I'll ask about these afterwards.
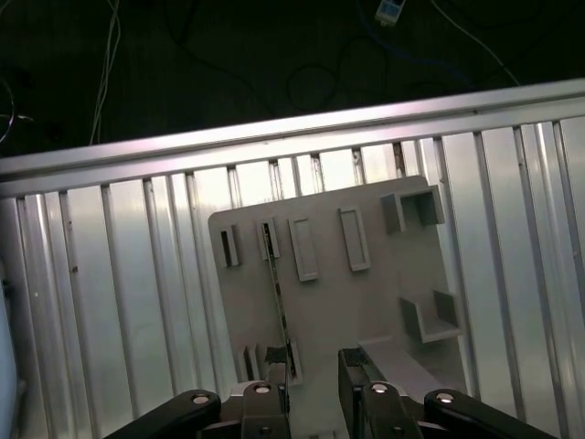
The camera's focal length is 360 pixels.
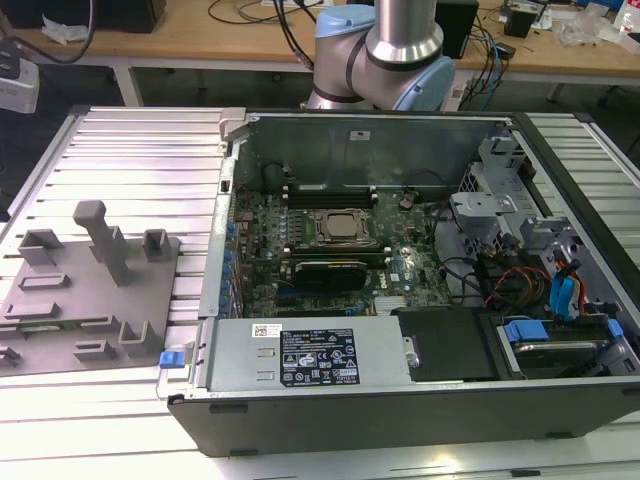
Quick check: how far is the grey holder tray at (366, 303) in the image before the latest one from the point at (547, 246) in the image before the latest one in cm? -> 18.6 cm
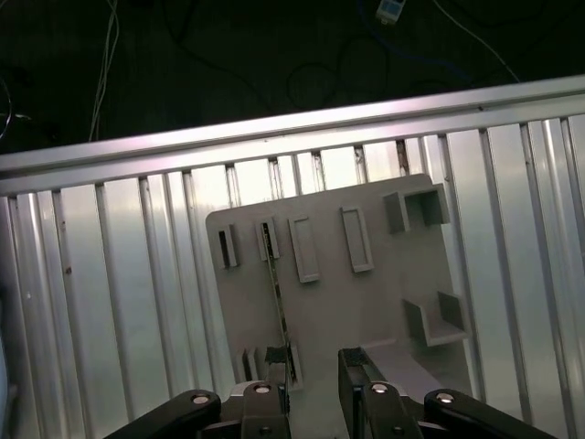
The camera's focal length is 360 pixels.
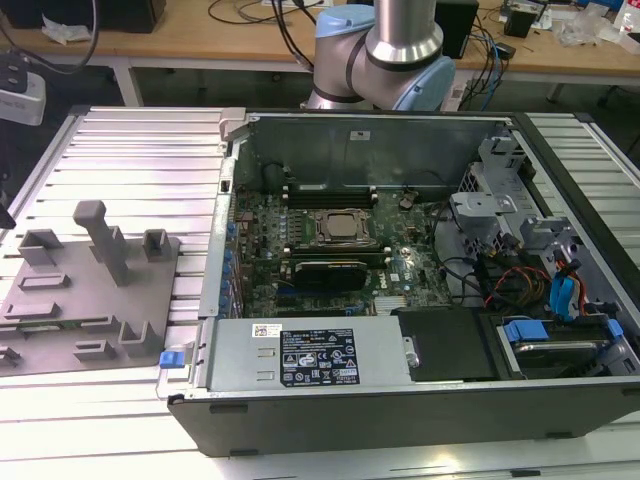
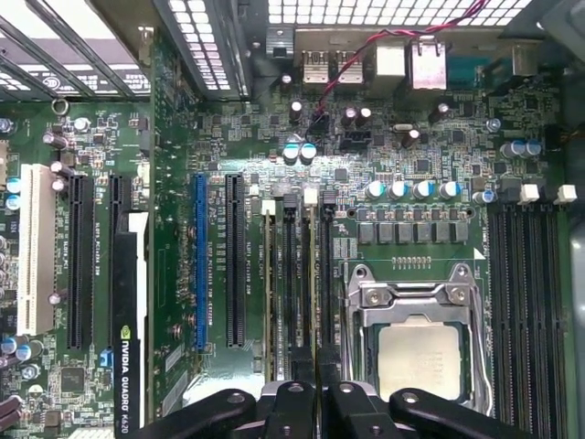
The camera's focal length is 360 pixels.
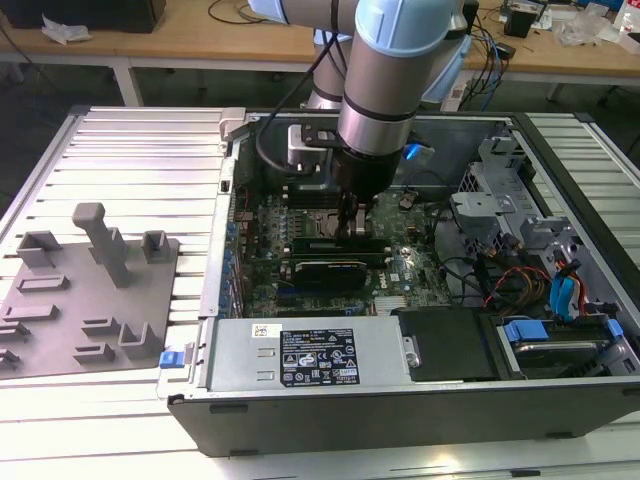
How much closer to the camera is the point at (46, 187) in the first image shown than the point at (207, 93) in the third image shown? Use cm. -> 81.3 cm
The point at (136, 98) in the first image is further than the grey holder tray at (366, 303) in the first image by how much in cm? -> 82.6 cm
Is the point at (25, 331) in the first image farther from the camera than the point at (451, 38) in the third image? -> nope
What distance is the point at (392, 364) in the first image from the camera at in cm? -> 26.9 cm
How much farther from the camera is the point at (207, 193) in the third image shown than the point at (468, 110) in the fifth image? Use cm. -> 12.7 cm
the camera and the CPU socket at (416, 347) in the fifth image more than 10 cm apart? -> yep
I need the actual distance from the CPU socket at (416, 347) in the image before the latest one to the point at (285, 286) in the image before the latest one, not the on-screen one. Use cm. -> 7.6 cm
